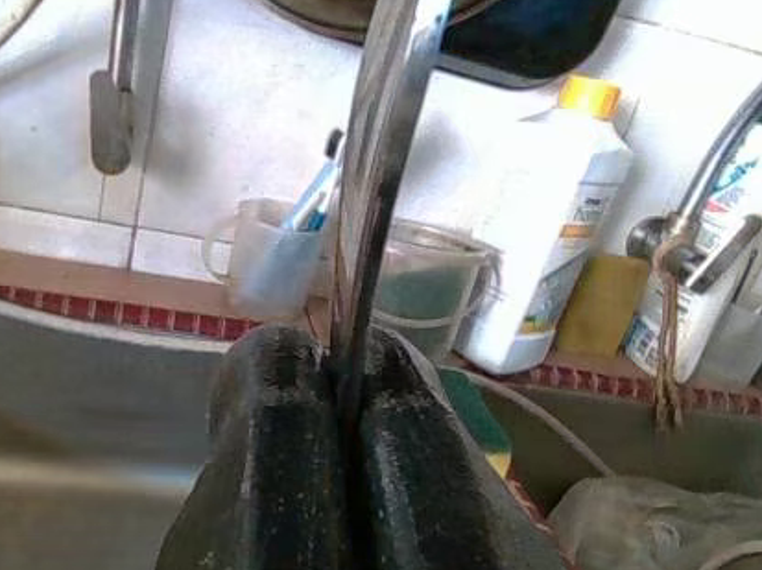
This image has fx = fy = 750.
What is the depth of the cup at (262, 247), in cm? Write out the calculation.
Physical span ≈ 9.2 cm
Edges: (240, 314), (278, 202)
Span in the image = √((278 − 240)² + (314 − 202)²) = 118 px
Depth = focal length × physical span / span in the image = 750 × 9.2 / 118 = 58.5 cm
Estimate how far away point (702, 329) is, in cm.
64.3
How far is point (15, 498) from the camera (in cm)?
56.7
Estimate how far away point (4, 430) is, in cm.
56.8
